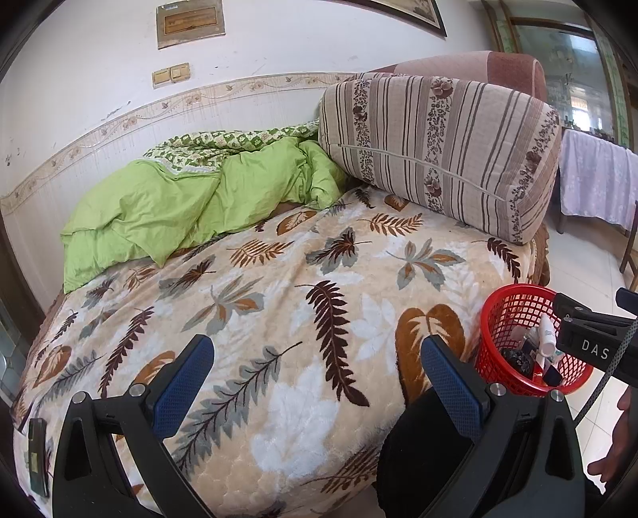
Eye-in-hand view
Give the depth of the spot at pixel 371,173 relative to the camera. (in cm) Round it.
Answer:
74 cm
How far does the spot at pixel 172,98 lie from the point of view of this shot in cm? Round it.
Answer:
73 cm
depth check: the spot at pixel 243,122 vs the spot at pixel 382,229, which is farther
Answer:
the spot at pixel 243,122
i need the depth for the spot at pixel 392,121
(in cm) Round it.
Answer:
56 cm
